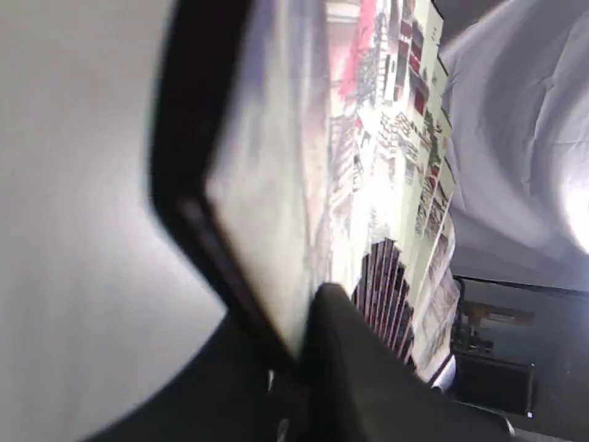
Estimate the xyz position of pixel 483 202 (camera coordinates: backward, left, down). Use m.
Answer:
(-2.764, -0.932, -0.091)

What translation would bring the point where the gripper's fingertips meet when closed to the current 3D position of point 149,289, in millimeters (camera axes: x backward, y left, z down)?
(-340, 119, 35)

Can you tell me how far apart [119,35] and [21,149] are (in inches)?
4.73

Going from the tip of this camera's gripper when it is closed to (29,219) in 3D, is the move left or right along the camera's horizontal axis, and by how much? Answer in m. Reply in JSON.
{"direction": "left", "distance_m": 0.158}

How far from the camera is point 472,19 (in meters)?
1.716

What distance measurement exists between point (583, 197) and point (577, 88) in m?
0.822

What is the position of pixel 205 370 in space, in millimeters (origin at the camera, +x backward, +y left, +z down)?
(-81, 13, 21)

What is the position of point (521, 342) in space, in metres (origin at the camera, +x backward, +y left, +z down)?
(-5.207, -2.061, 1.097)

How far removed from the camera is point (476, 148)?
2359mm

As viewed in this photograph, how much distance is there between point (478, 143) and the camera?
2.329m

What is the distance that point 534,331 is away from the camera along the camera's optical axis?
5.181 metres

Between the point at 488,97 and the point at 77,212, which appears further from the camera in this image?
the point at 488,97

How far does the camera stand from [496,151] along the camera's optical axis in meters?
2.355

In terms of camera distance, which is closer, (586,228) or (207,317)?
(207,317)

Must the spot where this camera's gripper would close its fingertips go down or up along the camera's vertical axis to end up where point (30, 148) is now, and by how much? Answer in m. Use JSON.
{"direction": "up", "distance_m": 0.065}

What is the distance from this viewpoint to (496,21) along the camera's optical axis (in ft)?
5.582

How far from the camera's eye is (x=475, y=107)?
83.43 inches

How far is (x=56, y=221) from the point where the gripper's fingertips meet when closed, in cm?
27.6

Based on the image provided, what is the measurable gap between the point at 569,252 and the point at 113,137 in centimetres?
313.7

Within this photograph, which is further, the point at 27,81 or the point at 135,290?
the point at 135,290

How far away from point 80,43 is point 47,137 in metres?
0.067

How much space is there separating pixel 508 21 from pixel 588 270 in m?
2.035

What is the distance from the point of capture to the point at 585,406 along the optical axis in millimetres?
4954

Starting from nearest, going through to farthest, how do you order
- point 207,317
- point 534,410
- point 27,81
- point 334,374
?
1. point 334,374
2. point 27,81
3. point 207,317
4. point 534,410

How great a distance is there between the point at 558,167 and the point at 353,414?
257.1 centimetres

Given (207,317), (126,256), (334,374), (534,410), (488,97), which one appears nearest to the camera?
(334,374)

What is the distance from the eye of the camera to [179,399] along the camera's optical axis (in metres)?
0.073
